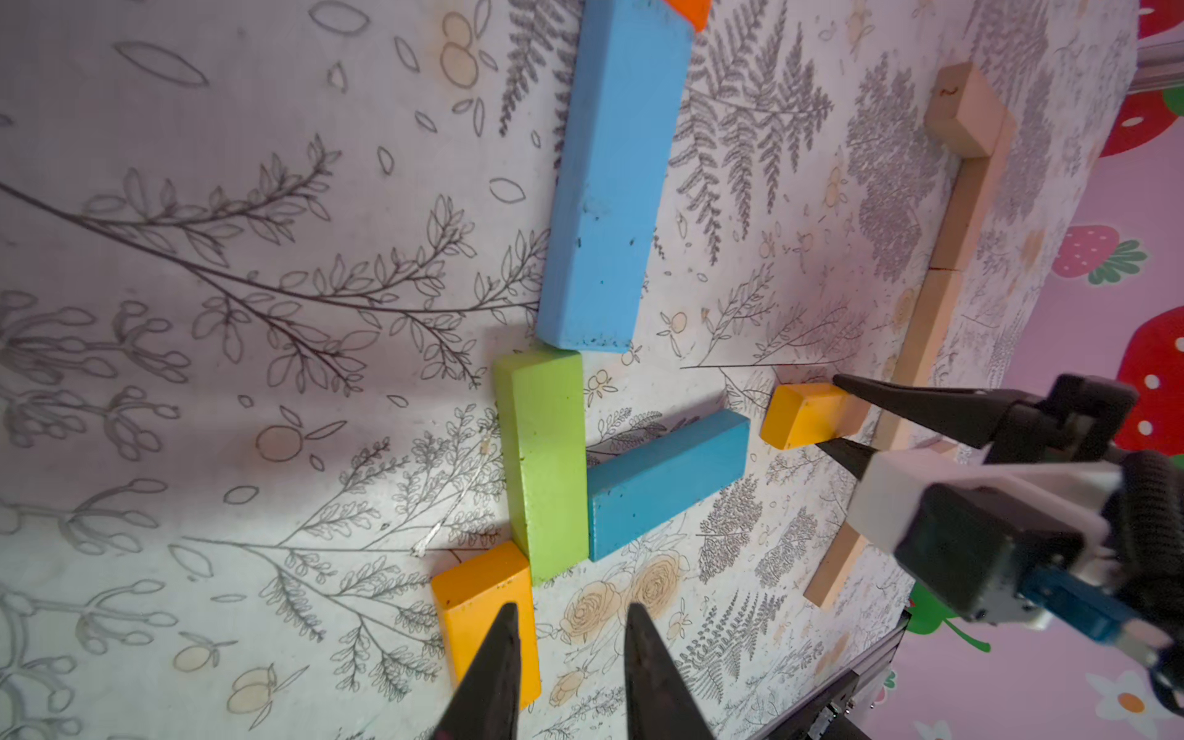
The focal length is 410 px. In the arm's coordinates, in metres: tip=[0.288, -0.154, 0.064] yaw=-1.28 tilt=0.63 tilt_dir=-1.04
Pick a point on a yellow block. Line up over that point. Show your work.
Yellow block: pixel (487, 581)
Going straight down, the gripper lands at: (486, 506)
Offset right in the image ≈ -0.007 m
Offset up in the image ≈ -0.016 m
Image right, in the arm's axes = (cos(yaw), sin(yaw)) = (cos(-1.28), sin(-1.28)) = (0.287, -0.958)
Image up, in the arm's axes = (-sin(yaw), cos(yaw)) = (0.958, 0.287)
Move = offset right · image right + offset up · image up = -0.007 · (0.287, -0.958) + (-0.016) · (0.958, 0.287) = (-0.017, 0.002) m
Target = tip + move = (0.288, -0.154) + (-0.017, 0.002) = (0.271, -0.152) m
Distance to move = √((-0.017)² + 0.002²) = 0.017 m
Lined up already (within 0.02 m)? 0.017 < 0.02, so yes
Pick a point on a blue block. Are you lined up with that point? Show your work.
Blue block: pixel (635, 34)
Going straight down, the gripper lands at: (486, 506)
Offset right in the image ≈ 0.041 m
Offset up in the image ≈ 0.123 m
Image right, in the arm's axes = (cos(yaw), sin(yaw)) = (cos(-1.28), sin(-1.28)) = (0.287, -0.958)
Image up, in the arm's axes = (-sin(yaw), cos(yaw)) = (0.958, 0.287)
Move = offset right · image right + offset up · image up = 0.041 · (0.287, -0.958) + 0.123 · (0.958, 0.287) = (0.130, -0.004) m
Target = tip + move = (0.288, -0.154) + (0.130, -0.004) = (0.418, -0.158) m
Distance to move = √(0.130² + (-0.004)²) = 0.130 m
Lined up (within 0.02 m)? 0.130 ≥ 0.02, so no
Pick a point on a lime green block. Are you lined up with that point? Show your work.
Lime green block: pixel (540, 376)
Going straight down, the gripper lands at: (486, 506)
Offset right in the image ≈ 0.014 m
Offset up in the image ≈ 0.043 m
Image right, in the arm's axes = (cos(yaw), sin(yaw)) = (cos(-1.28), sin(-1.28)) = (0.287, -0.958)
Image up, in the arm's axes = (-sin(yaw), cos(yaw)) = (0.958, 0.287)
Move = offset right · image right + offset up · image up = 0.014 · (0.287, -0.958) + 0.043 · (0.958, 0.287) = (0.045, -0.001) m
Target = tip + move = (0.288, -0.154) + (0.045, -0.001) = (0.333, -0.155) m
Distance to move = √(0.045² + (-0.001)²) = 0.045 m
Lined up (within 0.02 m)? 0.045 ≥ 0.02, so no
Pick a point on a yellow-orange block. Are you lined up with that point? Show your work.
Yellow-orange block: pixel (816, 412)
Going straight down, the gripper lands at: (486, 506)
Offset right in the image ≈ 0.177 m
Offset up in the image ≈ -0.006 m, after correcting for the viewing angle (in raw pixels, the point is above the landing spot)
Image right, in the arm's axes = (cos(yaw), sin(yaw)) = (cos(-1.28), sin(-1.28)) = (0.287, -0.958)
Image up, in the arm's axes = (-sin(yaw), cos(yaw)) = (0.958, 0.287)
Move = offset right · image right + offset up · image up = 0.177 · (0.287, -0.958) + (-0.006) · (0.958, 0.287) = (0.045, -0.171) m
Target = tip + move = (0.288, -0.154) + (0.045, -0.171) = (0.333, -0.325) m
Distance to move = √(0.045² + (-0.171)²) = 0.177 m
Lined up (within 0.02 m)? 0.177 ≥ 0.02, so no
